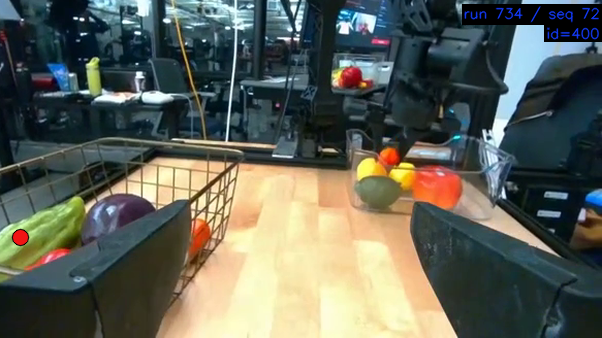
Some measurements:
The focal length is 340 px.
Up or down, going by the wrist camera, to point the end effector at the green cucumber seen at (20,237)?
Go down to aim at the green cucumber seen at (20,237).
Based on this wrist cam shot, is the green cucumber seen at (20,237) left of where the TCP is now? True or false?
True
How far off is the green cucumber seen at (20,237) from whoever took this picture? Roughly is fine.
The camera is 29 cm from the green cucumber seen at (20,237).
